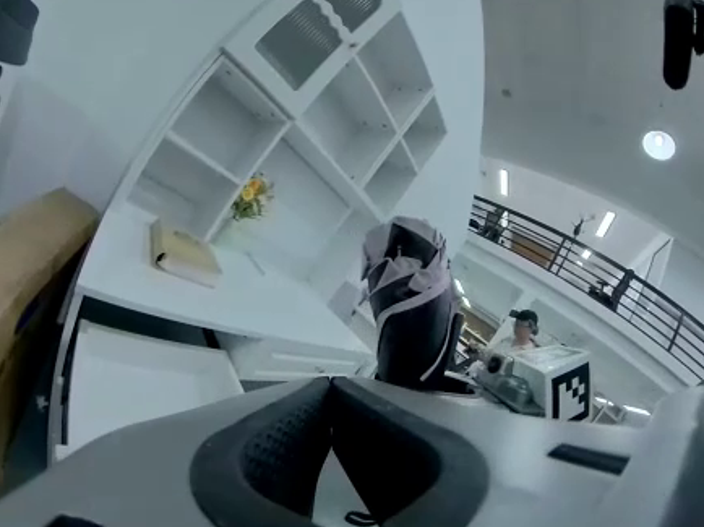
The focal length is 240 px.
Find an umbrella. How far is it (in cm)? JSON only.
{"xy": [411, 312], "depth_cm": 19.9}
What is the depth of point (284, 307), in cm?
88.1
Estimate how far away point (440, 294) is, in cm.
20.1
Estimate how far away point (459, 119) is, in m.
1.69
